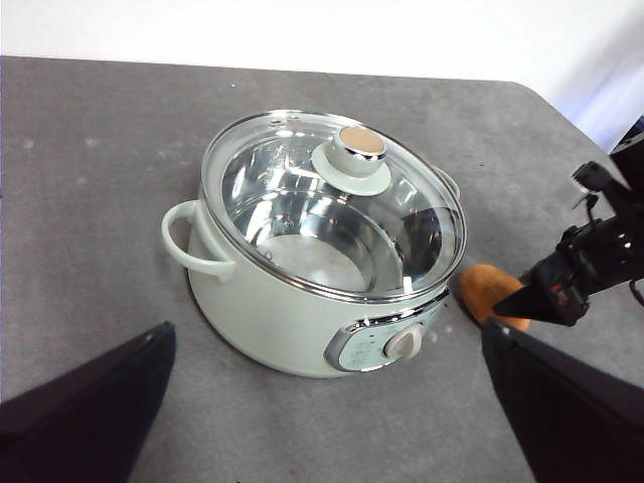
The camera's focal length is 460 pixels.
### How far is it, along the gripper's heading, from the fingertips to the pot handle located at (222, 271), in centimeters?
19.6 centimeters

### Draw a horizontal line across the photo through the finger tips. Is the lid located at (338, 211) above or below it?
Above

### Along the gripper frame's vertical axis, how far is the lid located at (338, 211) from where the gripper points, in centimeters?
Down by 7.4 centimeters

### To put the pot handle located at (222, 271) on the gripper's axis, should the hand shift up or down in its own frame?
Down

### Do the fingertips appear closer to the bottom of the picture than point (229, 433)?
No

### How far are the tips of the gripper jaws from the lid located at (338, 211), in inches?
15.0 inches

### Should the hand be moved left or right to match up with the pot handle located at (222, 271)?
Left

